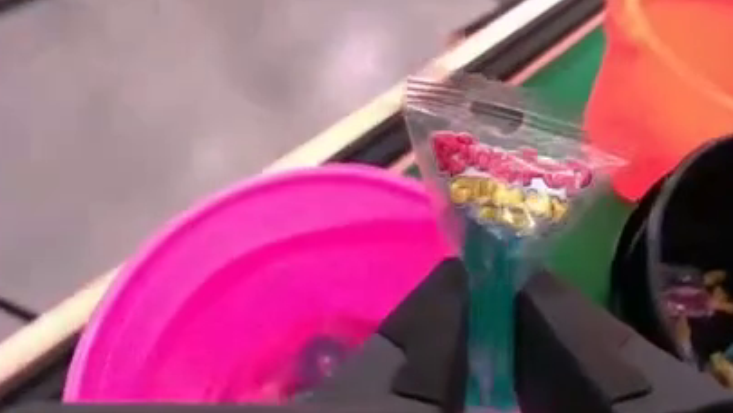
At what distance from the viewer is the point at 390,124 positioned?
1.173 feet

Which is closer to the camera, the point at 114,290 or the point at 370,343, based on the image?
the point at 370,343

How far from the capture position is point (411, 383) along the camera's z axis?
0.063 metres

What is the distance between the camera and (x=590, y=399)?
63mm

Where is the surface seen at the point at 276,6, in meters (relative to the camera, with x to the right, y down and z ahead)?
(-0.241, -0.544, 1.614)

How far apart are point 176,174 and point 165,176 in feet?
0.075

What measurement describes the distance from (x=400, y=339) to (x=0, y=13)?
1.822 metres

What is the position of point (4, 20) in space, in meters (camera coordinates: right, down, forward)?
(-0.895, -0.465, 1.558)

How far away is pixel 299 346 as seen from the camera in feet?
0.929

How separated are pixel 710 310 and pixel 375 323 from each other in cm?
18.3

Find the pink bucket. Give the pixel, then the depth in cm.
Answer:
(265, 281), 26.1 cm

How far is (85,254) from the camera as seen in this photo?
1.271 m

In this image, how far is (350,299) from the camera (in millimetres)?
280

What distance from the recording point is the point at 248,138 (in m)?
1.414

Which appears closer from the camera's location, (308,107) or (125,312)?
(125,312)

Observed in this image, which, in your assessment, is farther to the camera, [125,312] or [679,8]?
[679,8]

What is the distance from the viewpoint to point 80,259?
1.264 meters

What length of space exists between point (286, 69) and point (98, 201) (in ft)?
1.748
